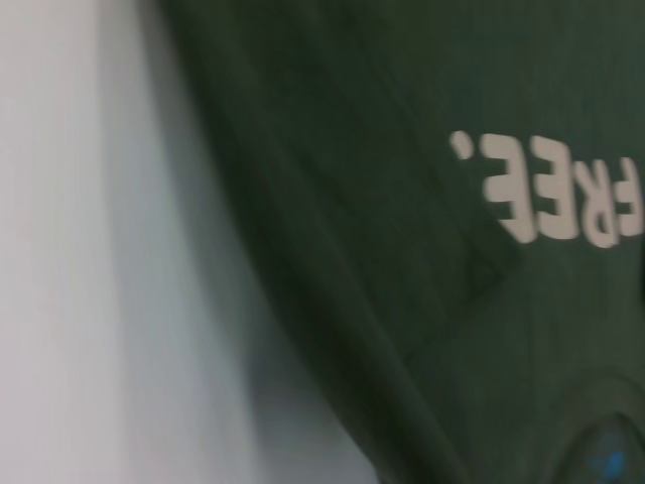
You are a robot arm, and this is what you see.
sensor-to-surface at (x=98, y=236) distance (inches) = 6.9
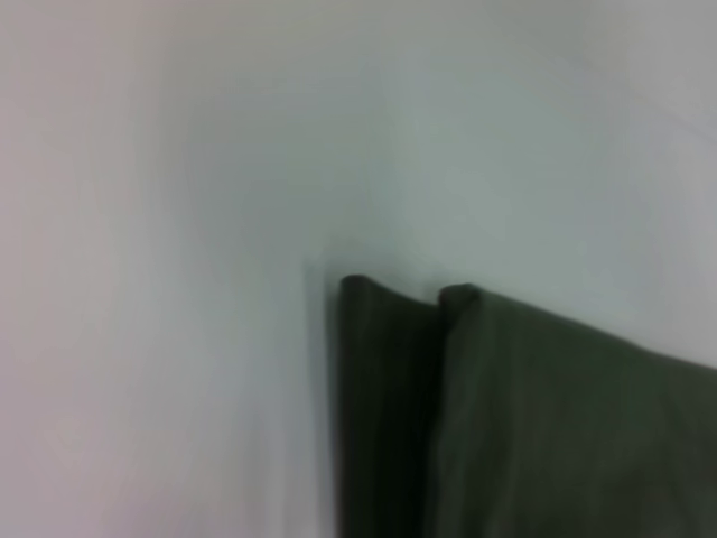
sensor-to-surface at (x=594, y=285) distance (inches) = 14.2
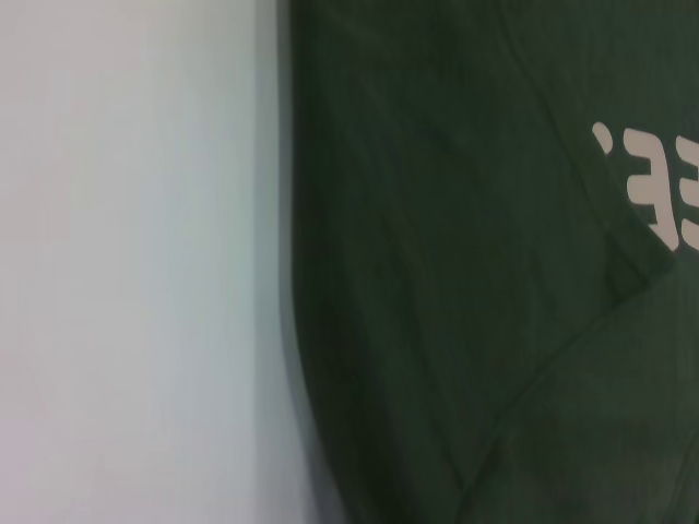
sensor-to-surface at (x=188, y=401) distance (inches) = 6.5
